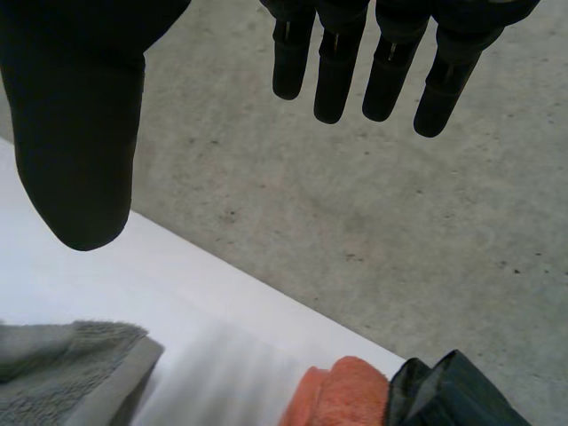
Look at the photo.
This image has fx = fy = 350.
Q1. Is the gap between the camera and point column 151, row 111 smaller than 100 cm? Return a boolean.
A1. True

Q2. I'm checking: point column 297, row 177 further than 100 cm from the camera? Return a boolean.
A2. False

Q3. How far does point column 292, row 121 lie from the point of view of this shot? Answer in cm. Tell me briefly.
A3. The depth of point column 292, row 121 is 54.6 cm.

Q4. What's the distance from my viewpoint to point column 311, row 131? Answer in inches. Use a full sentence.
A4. The camera sees point column 311, row 131 at a depth of 21.4 in.

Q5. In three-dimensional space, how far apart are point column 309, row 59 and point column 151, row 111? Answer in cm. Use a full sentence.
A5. Point column 309, row 59 and point column 151, row 111 are 26.8 cm apart.

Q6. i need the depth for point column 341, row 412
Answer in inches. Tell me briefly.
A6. Point column 341, row 412 is at a depth of 9.4 in.

